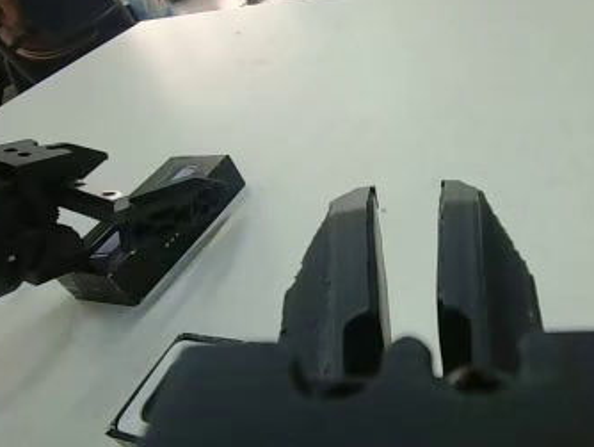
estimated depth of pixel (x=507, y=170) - 29.3 cm
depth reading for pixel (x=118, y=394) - 28.1 cm
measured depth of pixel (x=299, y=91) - 51.1 cm
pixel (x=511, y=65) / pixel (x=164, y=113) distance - 36.4 cm
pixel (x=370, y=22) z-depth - 60.3 cm
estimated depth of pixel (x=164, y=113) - 59.8 cm
